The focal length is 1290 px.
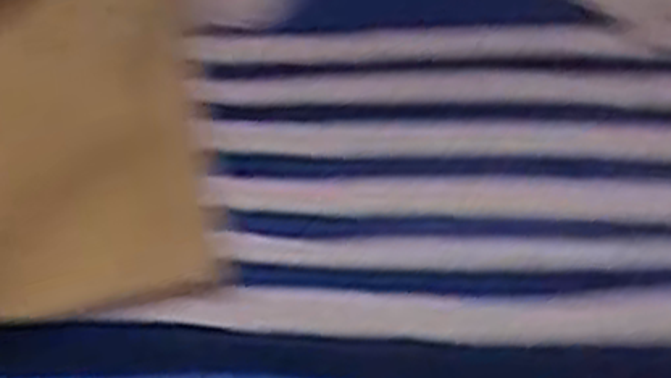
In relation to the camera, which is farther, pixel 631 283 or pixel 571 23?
pixel 571 23

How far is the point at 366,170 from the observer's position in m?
1.193

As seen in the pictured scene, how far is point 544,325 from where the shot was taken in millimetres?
1028

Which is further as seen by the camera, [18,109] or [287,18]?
[287,18]

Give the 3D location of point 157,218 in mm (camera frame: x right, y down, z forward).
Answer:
(-157, 26, 1123)

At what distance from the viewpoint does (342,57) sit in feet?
4.352

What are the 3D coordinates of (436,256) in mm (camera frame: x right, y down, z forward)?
(85, 57, 1098)

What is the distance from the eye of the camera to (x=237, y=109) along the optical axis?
1.262 metres

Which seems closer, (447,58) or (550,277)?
(550,277)

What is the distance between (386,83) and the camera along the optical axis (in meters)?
1.301

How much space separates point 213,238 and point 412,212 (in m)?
0.179

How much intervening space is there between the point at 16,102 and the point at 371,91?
352 mm

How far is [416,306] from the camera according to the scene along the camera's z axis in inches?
41.04

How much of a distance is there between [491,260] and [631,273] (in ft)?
0.370

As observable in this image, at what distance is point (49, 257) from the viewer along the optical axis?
42.57 inches

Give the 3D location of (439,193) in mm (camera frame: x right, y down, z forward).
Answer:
(94, 4, 1172)

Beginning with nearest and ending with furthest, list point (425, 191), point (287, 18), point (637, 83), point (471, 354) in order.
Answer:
point (471, 354), point (425, 191), point (637, 83), point (287, 18)

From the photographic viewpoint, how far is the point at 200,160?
115.3 cm

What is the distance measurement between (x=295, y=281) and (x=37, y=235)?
0.222 meters

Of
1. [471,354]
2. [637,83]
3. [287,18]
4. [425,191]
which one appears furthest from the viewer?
[287,18]

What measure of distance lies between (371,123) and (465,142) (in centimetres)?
9.3

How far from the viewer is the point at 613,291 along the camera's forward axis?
105.0 cm

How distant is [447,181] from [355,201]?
8.9 centimetres
